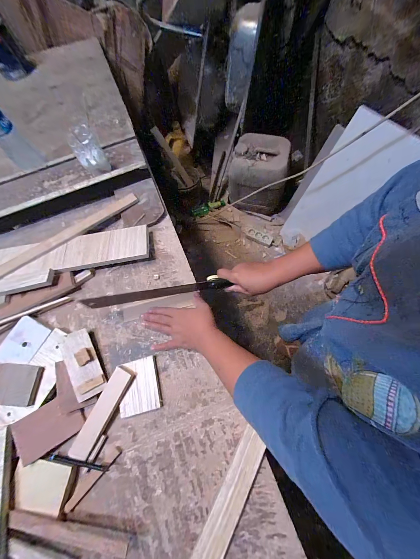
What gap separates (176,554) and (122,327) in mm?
378

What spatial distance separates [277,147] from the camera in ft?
3.442

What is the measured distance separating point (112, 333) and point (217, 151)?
1340mm

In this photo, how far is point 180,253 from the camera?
533mm

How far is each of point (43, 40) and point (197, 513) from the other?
172.3 centimetres

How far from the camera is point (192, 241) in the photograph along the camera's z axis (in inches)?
51.73

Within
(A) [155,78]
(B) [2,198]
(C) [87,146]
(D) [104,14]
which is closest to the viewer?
(C) [87,146]

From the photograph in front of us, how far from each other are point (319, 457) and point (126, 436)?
35.1 cm

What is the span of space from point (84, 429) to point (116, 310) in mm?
225

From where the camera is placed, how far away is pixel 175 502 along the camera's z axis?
36.6 centimetres

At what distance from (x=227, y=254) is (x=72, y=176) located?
86.1cm

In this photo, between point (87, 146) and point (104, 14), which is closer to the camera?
point (87, 146)

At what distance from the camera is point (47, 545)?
13.40 inches

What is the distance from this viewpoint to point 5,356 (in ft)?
1.467

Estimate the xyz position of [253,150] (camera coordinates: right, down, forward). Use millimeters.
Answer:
(211, -626, 1060)

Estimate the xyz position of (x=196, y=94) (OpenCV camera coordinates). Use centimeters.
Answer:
(-7.2, -98.2, 115.6)

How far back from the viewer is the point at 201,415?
16.09 inches

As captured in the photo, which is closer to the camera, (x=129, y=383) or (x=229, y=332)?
(x=129, y=383)

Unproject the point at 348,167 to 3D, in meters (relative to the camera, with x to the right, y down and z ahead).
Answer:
(0.547, -0.444, 0.862)

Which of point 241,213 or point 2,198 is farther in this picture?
point 241,213

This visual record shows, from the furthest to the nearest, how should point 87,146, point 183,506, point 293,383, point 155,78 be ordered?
point 155,78 → point 87,146 → point 183,506 → point 293,383

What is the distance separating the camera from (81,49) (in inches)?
33.75

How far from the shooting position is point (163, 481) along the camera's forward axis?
0.376 meters
